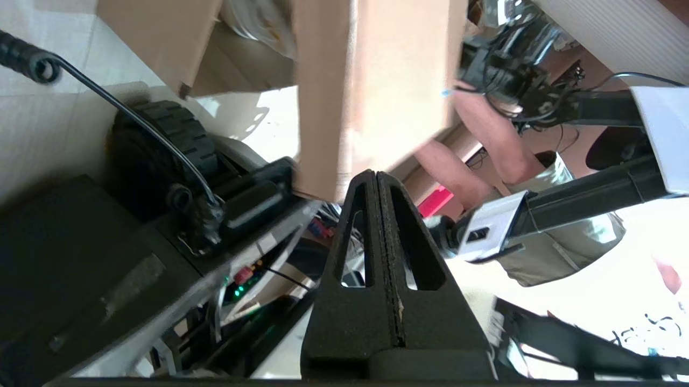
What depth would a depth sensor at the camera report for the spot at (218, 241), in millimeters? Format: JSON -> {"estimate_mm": 357}
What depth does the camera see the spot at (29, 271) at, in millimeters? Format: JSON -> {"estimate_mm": 353}
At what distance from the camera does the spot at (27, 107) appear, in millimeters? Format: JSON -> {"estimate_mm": 340}
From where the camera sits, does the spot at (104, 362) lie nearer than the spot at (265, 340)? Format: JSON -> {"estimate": true}
